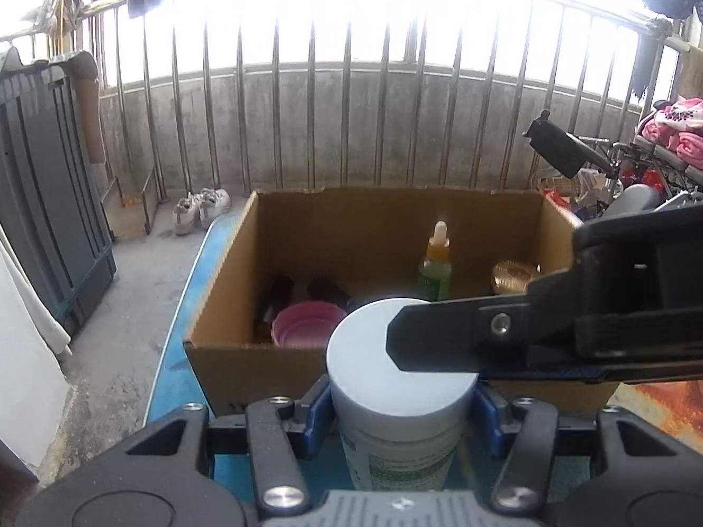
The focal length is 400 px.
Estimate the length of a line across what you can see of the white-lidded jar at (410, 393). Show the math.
Physical size ≈ 4.3 cm
Edge pixels: (334, 406), (474, 384)
Apparent size = √((474 − 334)² + (406 − 384)²) = 142 px
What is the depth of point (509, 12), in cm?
128.7
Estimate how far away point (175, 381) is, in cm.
30.7
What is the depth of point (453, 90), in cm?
151.7
